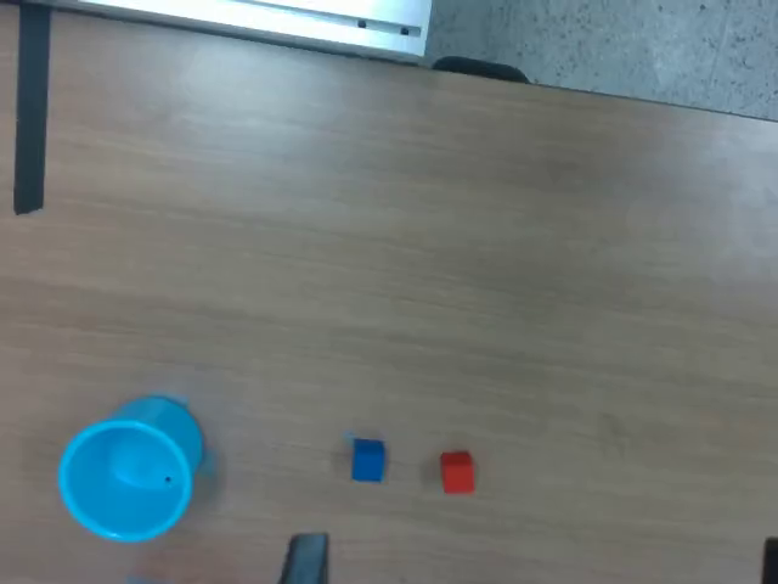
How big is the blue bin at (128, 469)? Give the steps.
True span ≈ 9.8 cm
Opposite edges: (104, 419), (169, 528)
Apparent span = √((169 − 104)² + (528 − 419)²) = 127 px
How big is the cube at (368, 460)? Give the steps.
True span ≈ 3.3 cm
Opposite edges: (367, 480), (370, 440)
Apparent span = √((370 − 367)² + (480 − 440)²) = 40 px
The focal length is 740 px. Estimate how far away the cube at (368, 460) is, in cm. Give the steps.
Distance = focal length × true span ÷ apparent span = 740 × 3.3 ÷ 40 = 61.0 cm
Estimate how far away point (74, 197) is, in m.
0.591
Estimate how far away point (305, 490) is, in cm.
64.9
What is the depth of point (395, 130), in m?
0.583
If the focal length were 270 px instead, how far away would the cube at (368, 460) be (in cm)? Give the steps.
Distance = focal length × true span ÷ apparent span = 270 × 3.3 ÷ 40 = 22.3 cm
